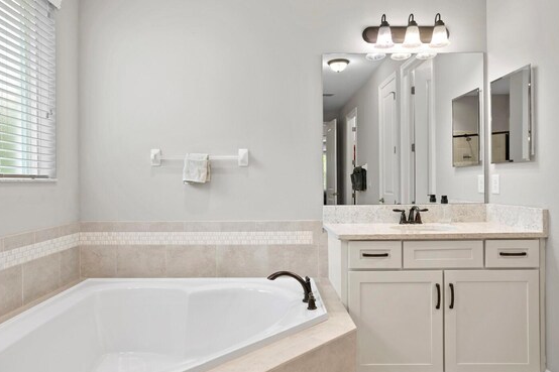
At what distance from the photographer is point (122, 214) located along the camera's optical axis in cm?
263

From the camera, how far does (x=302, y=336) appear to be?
64.0 inches

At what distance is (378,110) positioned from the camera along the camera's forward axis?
8.65 ft

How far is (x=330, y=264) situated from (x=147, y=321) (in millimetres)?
1157

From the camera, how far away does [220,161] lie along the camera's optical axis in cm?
261

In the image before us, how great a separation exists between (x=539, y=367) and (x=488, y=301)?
442mm

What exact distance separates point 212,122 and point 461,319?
190cm

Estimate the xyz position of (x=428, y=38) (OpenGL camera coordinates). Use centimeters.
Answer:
(101, 100, -264)

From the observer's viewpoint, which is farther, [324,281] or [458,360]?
[324,281]

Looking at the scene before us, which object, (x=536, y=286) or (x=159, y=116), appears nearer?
(x=536, y=286)

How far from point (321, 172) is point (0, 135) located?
5.95 feet

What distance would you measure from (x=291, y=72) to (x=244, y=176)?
770 millimetres

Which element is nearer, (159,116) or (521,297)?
(521,297)

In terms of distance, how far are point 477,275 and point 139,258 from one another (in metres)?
2.07

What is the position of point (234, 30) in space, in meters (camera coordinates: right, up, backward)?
(-0.30, 1.04, -2.61)

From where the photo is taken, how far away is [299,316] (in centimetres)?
178

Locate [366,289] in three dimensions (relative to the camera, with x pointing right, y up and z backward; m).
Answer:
(0.47, -0.56, -2.13)

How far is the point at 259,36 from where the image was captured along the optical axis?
2612mm

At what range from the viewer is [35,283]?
2.15 m

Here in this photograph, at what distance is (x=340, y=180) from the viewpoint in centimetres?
265

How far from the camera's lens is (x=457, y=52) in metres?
2.65
